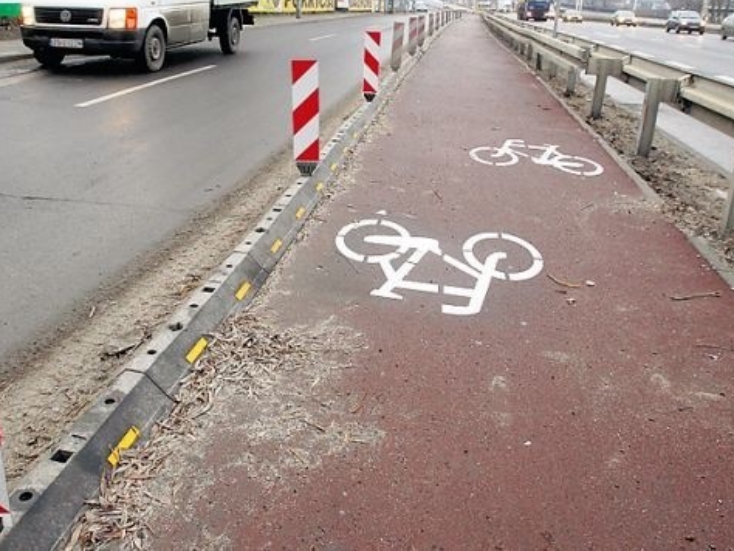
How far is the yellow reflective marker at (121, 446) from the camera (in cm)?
255.9
